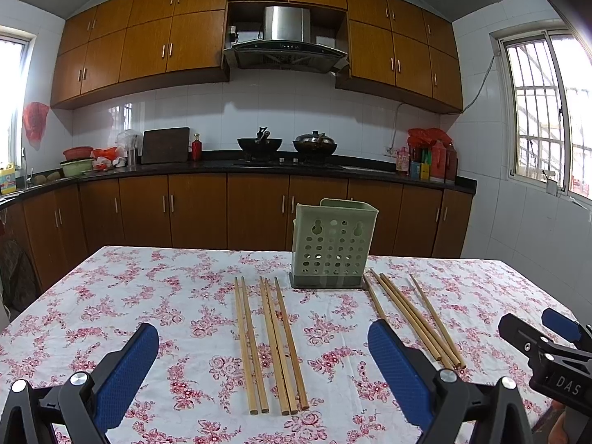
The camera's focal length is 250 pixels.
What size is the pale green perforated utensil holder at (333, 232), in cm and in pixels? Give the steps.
Real size: about 15.5 cm
Edge pixels: (331, 288), (337, 199)
Size in pixels = sqrt((337 - 331)^2 + (288 - 199)^2) = 89 px
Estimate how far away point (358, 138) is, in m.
1.895
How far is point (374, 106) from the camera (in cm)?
178.6
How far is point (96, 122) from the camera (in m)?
1.782
